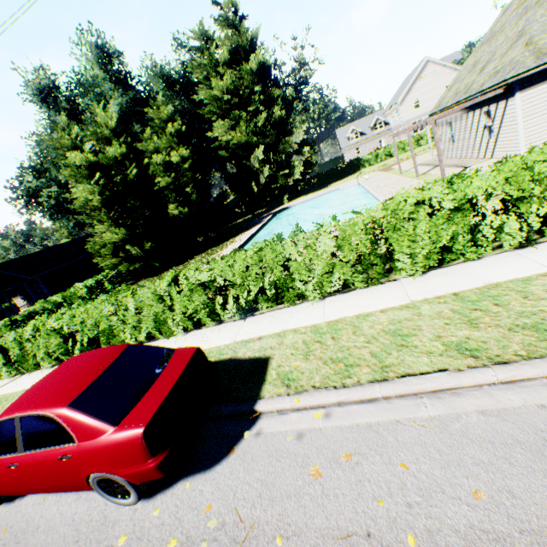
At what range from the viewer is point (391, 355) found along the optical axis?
4.24 meters

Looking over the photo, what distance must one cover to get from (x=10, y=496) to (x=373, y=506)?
18.8 ft

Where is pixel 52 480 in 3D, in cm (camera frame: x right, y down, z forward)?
(-303, 284, 375)

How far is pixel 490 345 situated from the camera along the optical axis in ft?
12.2

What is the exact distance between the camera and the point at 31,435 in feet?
12.2

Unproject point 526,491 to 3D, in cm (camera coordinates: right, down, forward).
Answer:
(217, 187, 235)

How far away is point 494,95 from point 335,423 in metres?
17.1

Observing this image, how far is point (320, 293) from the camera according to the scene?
7.00 metres

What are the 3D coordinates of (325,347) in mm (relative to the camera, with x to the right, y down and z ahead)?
(951, 1360, 5031)

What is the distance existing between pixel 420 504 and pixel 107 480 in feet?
12.1

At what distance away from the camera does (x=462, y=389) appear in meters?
3.42

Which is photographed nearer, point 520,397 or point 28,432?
point 520,397

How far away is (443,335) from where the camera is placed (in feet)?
13.8

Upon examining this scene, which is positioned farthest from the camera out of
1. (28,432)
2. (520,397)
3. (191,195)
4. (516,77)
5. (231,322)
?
(191,195)

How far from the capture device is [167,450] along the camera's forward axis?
336 cm

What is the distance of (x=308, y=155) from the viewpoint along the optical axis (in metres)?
35.5

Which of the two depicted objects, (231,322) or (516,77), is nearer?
(231,322)

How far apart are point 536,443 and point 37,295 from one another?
153ft

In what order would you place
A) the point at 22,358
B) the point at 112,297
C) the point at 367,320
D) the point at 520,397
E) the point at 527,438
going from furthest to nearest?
the point at 22,358 → the point at 112,297 → the point at 367,320 → the point at 520,397 → the point at 527,438

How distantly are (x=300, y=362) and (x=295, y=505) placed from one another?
7.15ft

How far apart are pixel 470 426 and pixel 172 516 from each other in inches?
142

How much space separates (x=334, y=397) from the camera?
391 cm

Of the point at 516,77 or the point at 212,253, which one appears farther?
the point at 212,253
